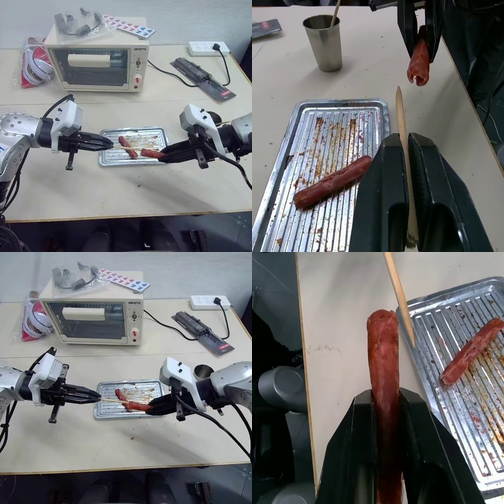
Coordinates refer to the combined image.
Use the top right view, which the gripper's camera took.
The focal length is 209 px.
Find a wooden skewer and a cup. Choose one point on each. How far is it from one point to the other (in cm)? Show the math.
Wooden skewer: at (402, 126), depth ≈ 11.1 cm
Cup: at (325, 42), depth ≈ 35.3 cm
Offset across the image ≈ 18.4 cm
Depth offset = 35.3 − 11.1 = 24.2 cm
Distance = √(offset across the image² + depth offset²) = √(18.4² + 24.2²) = 30.4 cm
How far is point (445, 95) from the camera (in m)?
0.35
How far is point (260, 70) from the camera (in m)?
0.40
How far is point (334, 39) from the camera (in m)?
0.35
